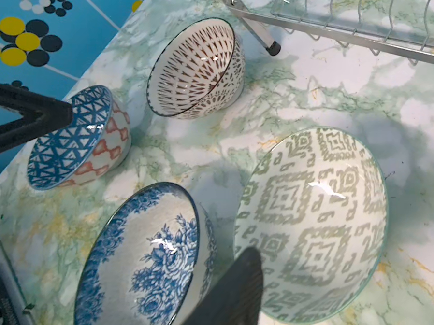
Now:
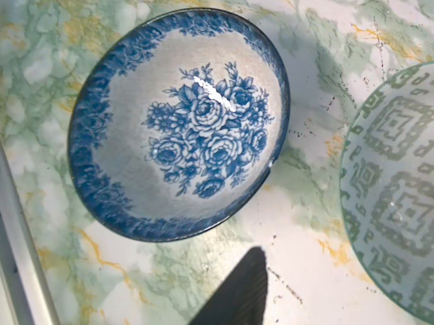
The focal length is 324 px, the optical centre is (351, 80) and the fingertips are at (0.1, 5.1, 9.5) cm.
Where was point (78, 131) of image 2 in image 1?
[80, 314]
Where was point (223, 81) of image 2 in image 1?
[178, 231]
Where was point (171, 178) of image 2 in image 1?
[155, 321]
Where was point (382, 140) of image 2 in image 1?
[281, 213]
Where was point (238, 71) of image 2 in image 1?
[185, 218]
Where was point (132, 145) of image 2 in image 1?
[123, 309]
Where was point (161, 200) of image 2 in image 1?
out of view
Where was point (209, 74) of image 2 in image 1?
[168, 231]
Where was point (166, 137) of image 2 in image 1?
[149, 293]
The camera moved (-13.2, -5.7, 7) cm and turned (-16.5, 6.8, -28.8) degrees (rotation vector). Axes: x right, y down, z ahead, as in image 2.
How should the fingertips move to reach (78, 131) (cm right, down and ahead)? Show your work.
Same point in image 1: (80, 314)
Lens distortion: small
Without the rotation = (80, 314) rotated by (16.5, -6.8, 28.8) degrees = (-22, 54)
Parallax in x = -22 − 78 = -100 px
Pixels from centre = -22 − 351 = -373 px
Depth = (focal length × move right − pixels from centre × move ahead) ÷ parallax = (324 × (-13.2) − (-373) × 7) ÷ (-100) = (-4276.8 − (-2611)) ÷ (-100) = -1665.8 ÷ (-100) = 16.7 cm
Right of the camera ≈ -14.2 cm
Down from the camera ≈ 2.5 cm
From the fingertips = (right, down, depth) − fingertips = (-14.2, 2.5, 16.7) − (0.1, 5.1, 9.5) = (-14.3, -2.6, 7.2) cm
Between the fingers? no
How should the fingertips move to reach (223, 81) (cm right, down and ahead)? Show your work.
Same point in image 1: (178, 231)
Lens distortion: small
Without the rotation = (178, 231) rotated by (16.5, -6.8, 28.8) degrees = (105, 28)
Parallax in x = 105 − 223 = -118 px
Pixels from centre = 105 − 351 = -246 px
Depth = (focal length × move right − pixels from centre × move ahead) ÷ parallax = (324 × (-13.2) − (-246) × 7) ÷ (-118) = (-4276.8 − (-1722)) ÷ (-118) = -2554.8 ÷ (-118) = 21.7 cm
Right of the camera = (x − centre x) × depth ÷ focal length = (223 − 351) × 21.7 ÷ 324 = -8.6 cm
Down from the camera = (y − centre y) × depth ÷ focal length = (81 − 80) × 21.7 ÷ 324 = 0.1 cm
From the fingertips = (right, down, depth) − fingertips = (-8.6, 0.1, 21.7) − (0.1, 5.1, 9.5) = (-8.7, -5.0, 12.2) cm
Between the fingers? no
